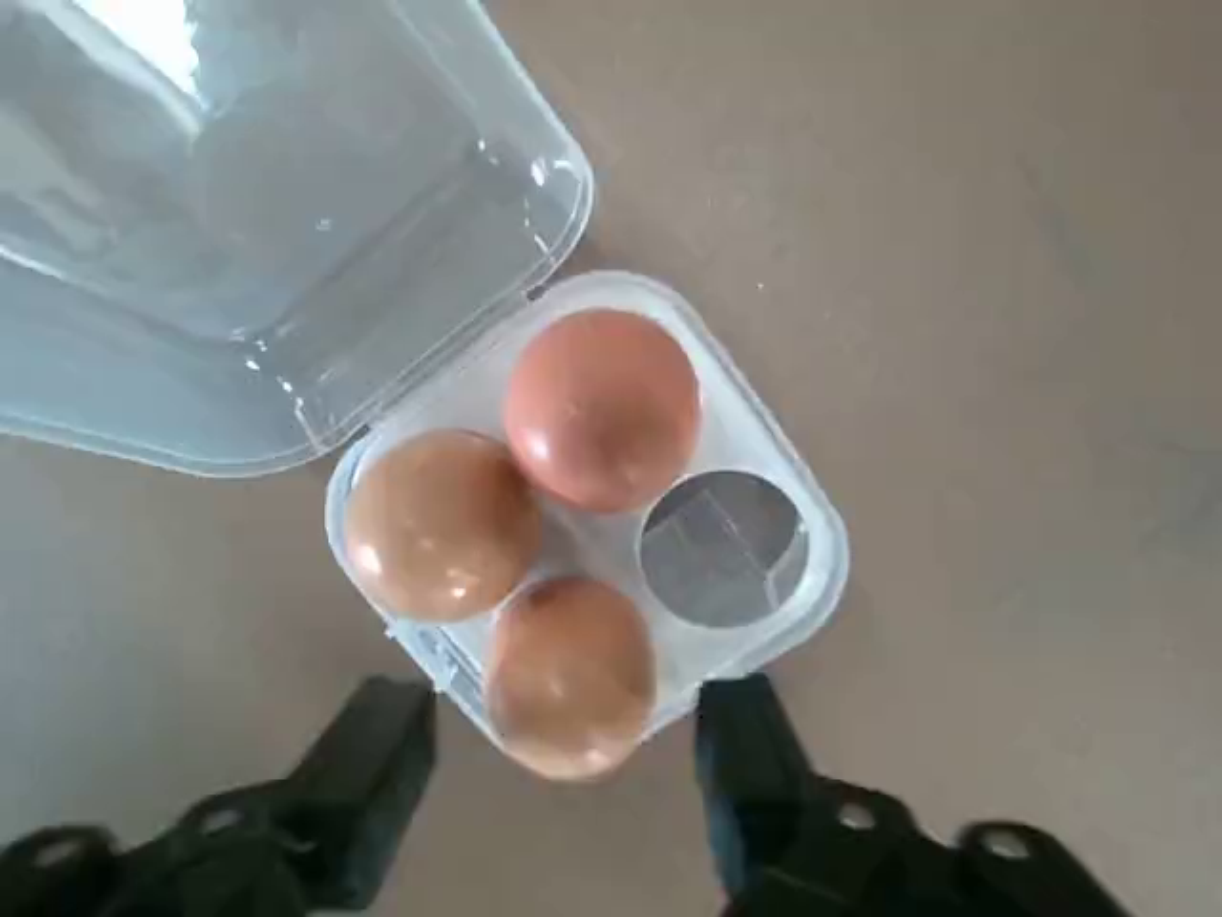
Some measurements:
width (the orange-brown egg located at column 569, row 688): 4 cm
